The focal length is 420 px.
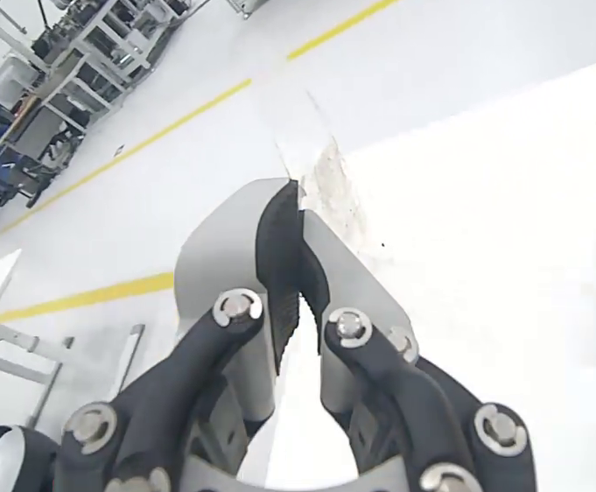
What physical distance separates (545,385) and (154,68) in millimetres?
4890

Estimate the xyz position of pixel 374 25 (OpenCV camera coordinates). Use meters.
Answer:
(0.387, -1.115, 2.038)

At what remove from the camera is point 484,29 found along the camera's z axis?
1518 millimetres

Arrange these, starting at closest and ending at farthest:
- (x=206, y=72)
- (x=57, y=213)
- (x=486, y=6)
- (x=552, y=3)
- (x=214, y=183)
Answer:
(x=552, y=3) → (x=486, y=6) → (x=214, y=183) → (x=206, y=72) → (x=57, y=213)

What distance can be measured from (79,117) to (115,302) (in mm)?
3715

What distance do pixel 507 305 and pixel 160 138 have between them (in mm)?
3146

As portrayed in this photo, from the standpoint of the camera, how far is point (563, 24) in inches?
50.96

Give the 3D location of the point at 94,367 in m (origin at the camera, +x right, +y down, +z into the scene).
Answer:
(-0.992, 0.590, 2.056)

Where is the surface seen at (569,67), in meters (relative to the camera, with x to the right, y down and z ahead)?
(0.823, -0.537, 1.201)

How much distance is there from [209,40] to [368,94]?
2.52 meters

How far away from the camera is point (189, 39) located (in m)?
4.13

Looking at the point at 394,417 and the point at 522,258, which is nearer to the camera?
the point at 394,417

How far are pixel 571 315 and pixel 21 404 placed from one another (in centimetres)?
278.0

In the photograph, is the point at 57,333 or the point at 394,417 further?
the point at 57,333

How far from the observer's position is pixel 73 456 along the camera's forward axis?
7.2cm

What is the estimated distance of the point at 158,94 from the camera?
3.79 m

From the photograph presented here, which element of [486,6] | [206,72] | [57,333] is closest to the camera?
[486,6]

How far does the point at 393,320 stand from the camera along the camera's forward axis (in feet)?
0.32

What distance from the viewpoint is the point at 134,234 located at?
2.56 m

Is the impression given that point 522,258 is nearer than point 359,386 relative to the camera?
No

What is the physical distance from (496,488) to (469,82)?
5.284ft

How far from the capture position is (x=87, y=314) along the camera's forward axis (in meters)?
2.40

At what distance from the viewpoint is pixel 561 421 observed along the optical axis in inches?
12.98
